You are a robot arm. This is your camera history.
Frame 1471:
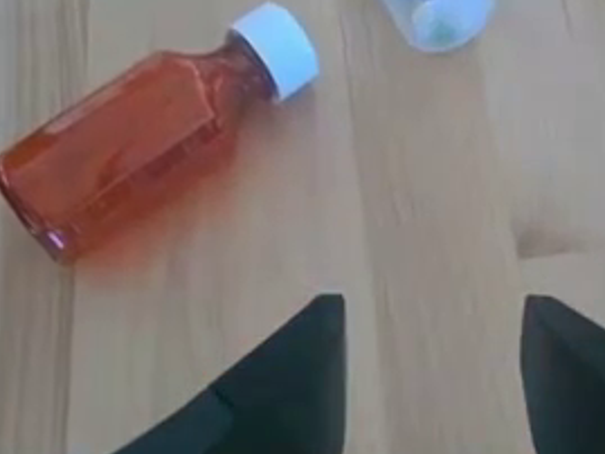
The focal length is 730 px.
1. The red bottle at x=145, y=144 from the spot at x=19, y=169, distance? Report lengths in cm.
3.6 centimeters
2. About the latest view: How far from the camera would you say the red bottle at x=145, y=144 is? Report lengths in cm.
22.4 centimeters
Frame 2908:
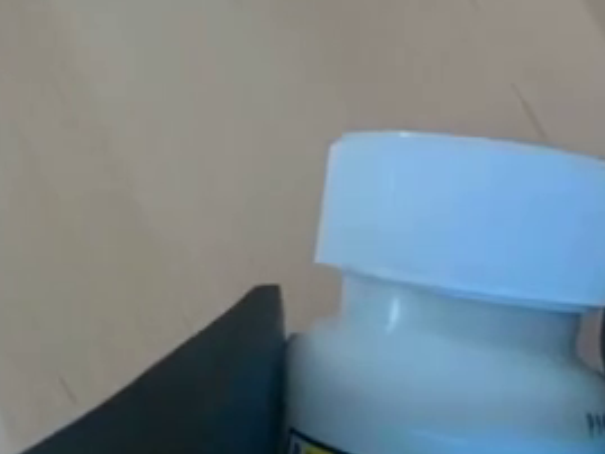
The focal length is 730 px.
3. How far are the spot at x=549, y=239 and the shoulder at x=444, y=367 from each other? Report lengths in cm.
1.9 centimeters
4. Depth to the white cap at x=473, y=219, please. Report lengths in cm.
8.4 centimeters
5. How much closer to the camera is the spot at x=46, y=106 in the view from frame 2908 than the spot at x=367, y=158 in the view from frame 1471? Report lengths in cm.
8.5 centimeters
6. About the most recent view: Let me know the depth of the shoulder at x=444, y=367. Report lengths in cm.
8.4 centimeters
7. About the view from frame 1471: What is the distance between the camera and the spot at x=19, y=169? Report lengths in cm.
22.0 centimeters
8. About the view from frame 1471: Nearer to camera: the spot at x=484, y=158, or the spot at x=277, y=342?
the spot at x=277, y=342
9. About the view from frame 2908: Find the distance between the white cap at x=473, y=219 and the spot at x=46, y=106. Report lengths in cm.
10.4 centimeters
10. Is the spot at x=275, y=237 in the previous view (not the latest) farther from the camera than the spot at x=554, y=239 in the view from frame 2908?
yes
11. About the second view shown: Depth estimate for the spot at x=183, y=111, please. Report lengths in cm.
14.6 centimeters
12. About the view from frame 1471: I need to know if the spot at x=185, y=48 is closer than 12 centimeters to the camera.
no
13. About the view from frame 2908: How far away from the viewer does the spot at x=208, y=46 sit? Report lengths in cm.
14.5 centimeters
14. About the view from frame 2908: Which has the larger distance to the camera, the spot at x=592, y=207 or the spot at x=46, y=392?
the spot at x=46, y=392
